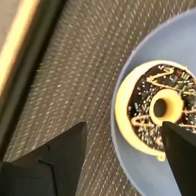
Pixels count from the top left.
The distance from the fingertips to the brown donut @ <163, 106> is 0.056 m.
